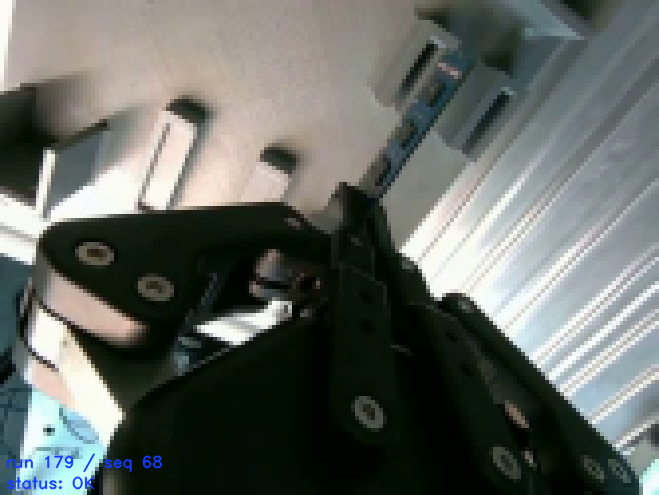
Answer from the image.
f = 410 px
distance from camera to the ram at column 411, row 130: 151 millimetres
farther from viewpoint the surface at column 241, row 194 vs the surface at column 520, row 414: the surface at column 241, row 194
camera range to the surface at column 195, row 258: 89 millimetres
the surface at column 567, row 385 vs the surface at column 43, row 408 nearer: the surface at column 567, row 385
